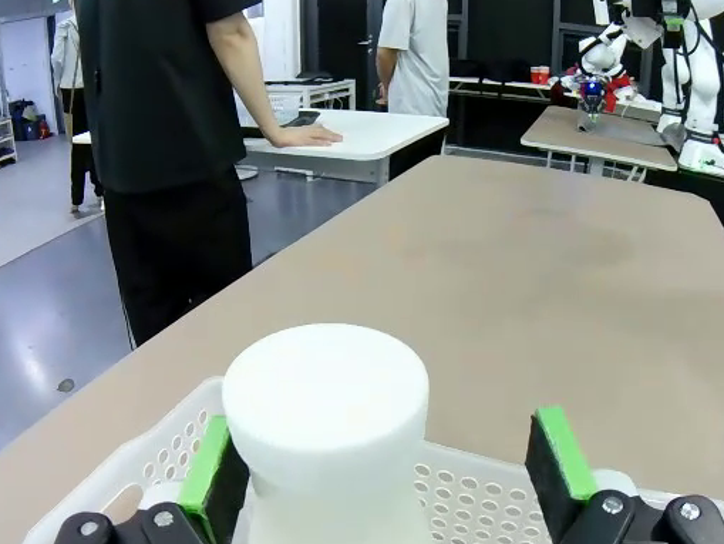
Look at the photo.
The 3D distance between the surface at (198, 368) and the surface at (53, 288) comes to 2679 millimeters.
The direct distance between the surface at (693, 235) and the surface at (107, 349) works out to 2148 millimeters.
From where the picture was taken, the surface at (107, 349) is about 2035 millimeters away.
